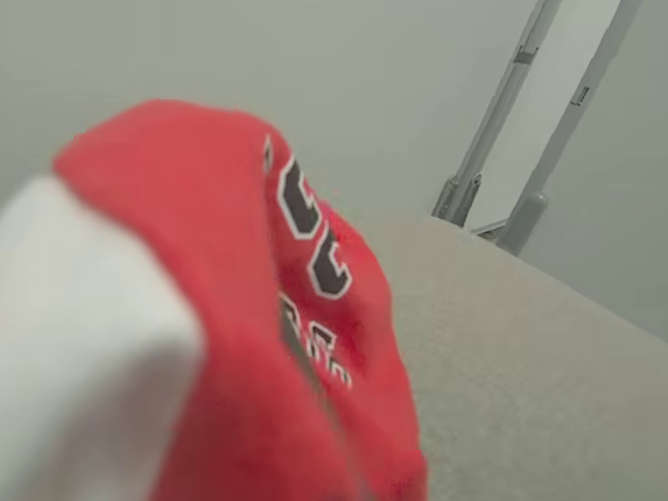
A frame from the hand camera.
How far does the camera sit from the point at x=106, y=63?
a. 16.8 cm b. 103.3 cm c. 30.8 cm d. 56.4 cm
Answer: d
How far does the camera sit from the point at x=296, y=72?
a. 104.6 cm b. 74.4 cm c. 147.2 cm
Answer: b
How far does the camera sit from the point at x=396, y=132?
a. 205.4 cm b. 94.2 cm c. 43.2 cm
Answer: b
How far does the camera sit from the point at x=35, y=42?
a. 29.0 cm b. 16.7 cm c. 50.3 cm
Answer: c
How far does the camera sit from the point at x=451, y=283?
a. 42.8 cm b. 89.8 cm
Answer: a
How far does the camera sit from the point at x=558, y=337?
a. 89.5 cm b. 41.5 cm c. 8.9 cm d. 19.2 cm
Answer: b
